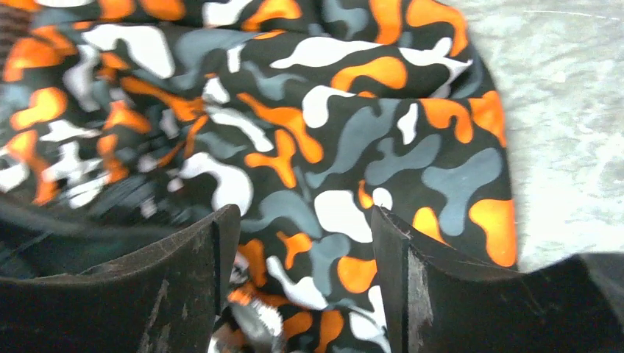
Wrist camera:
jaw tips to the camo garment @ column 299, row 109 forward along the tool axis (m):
0.067
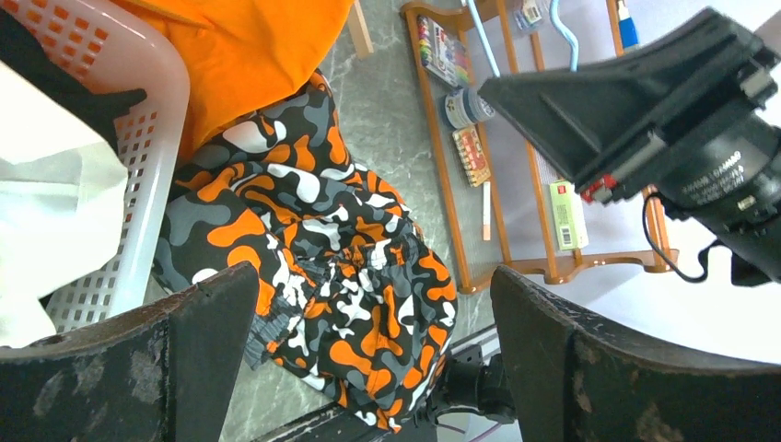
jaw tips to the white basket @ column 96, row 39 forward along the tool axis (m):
0.171
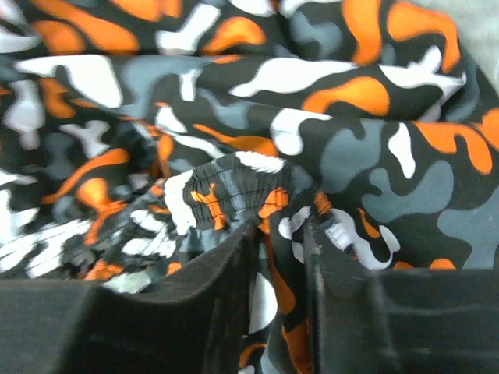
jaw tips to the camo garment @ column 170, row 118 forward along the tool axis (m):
0.067
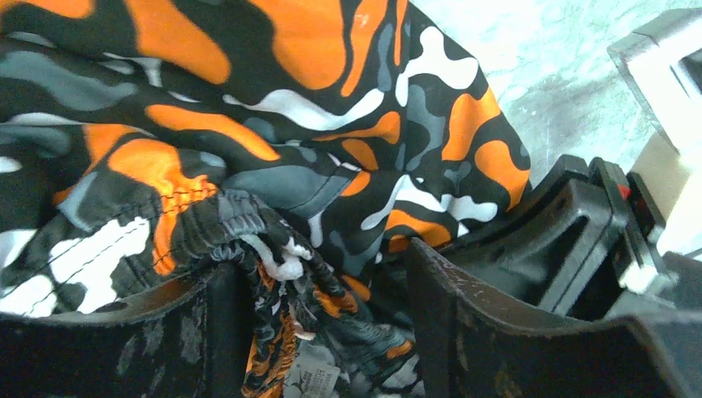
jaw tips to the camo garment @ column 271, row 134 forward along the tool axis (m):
0.032
